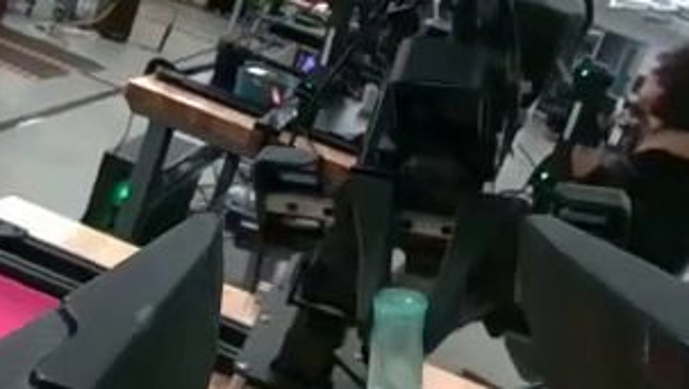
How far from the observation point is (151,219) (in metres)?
2.055

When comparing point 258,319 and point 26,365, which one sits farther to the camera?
point 258,319

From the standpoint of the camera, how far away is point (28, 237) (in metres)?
0.780

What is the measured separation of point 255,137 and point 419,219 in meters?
1.372

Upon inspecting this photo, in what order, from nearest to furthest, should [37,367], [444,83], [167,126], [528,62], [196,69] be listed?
1. [37,367]
2. [444,83]
3. [528,62]
4. [167,126]
5. [196,69]

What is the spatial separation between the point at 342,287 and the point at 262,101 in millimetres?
1302

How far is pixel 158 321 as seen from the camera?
0.241 ft

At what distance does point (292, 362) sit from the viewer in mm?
719

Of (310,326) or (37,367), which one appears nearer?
(37,367)

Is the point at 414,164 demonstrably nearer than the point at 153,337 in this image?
No

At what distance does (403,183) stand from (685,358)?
0.320 meters

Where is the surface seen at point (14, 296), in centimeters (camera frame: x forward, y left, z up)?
(60.0, 26.9, -8.3)

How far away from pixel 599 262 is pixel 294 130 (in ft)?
5.627

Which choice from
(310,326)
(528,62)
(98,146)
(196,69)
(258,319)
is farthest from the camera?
(98,146)

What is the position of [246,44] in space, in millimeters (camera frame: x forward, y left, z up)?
(2036, 276, 423)

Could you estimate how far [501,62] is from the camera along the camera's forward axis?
0.399 meters

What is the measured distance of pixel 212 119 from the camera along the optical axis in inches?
68.53

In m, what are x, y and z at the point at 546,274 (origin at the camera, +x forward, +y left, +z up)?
(0.100, -0.027, -0.010)

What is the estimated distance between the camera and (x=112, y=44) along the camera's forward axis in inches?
222.70

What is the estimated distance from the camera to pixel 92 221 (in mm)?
2208

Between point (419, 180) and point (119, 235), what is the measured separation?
166.0cm

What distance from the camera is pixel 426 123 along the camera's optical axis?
1.279 ft

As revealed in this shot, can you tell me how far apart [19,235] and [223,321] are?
0.237 m
